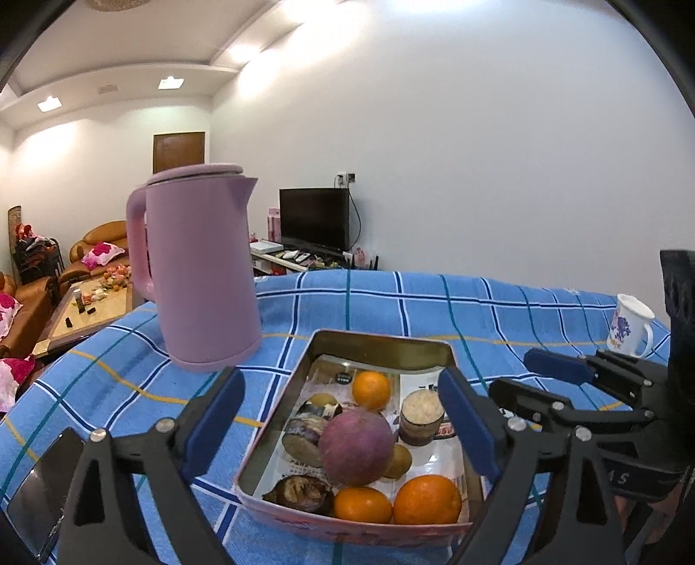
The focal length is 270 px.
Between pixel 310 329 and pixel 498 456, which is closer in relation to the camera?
pixel 498 456

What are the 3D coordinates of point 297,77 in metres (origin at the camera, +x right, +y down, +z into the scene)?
(-0.398, -2.033, 1.808)

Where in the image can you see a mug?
(629, 326)

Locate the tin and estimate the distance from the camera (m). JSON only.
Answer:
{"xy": [382, 343], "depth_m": 0.282}

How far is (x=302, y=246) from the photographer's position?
6.898 ft

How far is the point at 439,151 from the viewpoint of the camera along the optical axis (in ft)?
4.198

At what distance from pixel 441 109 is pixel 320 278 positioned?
143.1 centimetres

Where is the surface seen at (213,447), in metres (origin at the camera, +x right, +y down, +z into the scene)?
(-0.046, 0.054, 0.076)

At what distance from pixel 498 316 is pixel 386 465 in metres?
0.327

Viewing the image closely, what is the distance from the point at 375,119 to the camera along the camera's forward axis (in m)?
1.480

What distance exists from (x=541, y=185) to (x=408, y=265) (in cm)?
96.2

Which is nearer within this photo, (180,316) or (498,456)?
(498,456)

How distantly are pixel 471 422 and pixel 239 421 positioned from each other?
20.4 cm

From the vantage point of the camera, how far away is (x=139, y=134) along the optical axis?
8.255 ft

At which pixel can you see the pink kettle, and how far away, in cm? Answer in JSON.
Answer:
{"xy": [200, 270], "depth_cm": 24.4}

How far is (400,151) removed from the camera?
56.88 inches

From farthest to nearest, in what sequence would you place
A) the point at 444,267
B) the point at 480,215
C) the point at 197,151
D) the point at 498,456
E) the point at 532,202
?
the point at 197,151 → the point at 444,267 → the point at 480,215 → the point at 532,202 → the point at 498,456

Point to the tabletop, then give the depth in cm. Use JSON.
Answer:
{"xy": [499, 304], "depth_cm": 37.9}

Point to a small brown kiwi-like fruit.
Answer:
(398, 460)

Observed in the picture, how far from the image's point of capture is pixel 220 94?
9.396 ft

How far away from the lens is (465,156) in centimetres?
118.7

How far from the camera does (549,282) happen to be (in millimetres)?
1048
